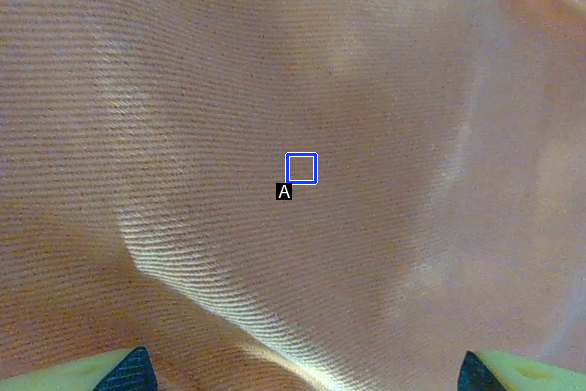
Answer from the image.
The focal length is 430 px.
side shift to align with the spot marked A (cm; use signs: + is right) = -0.2
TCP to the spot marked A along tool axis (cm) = 4.5
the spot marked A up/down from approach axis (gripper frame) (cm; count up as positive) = 2.3
